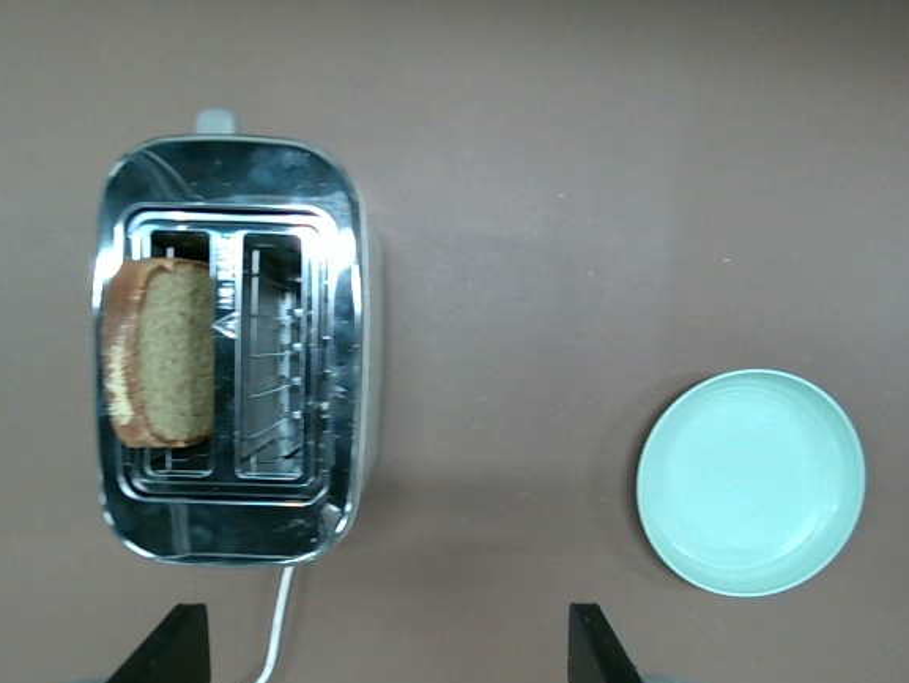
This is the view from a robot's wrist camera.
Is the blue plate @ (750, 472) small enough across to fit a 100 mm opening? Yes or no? No.
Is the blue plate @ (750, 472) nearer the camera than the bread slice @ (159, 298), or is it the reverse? The bread slice.
